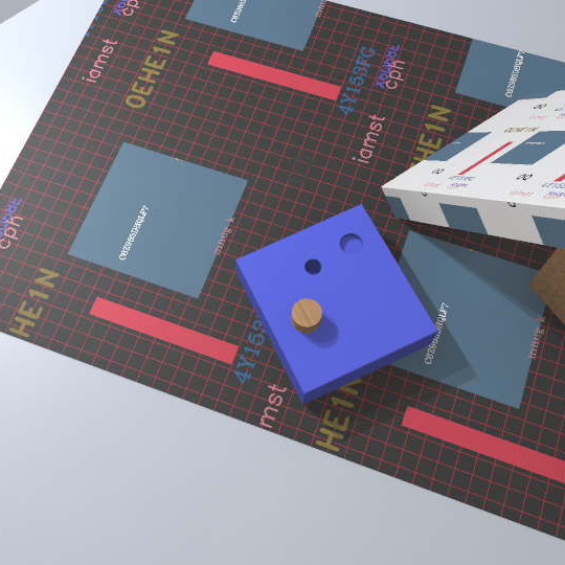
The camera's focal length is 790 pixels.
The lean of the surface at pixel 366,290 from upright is 90 deg.
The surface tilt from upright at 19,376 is 90 deg.
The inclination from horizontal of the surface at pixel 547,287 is 90 deg.
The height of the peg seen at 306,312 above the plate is 0.01 meters.
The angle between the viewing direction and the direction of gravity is 22 deg.
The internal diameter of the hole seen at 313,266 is 0.01 meters.
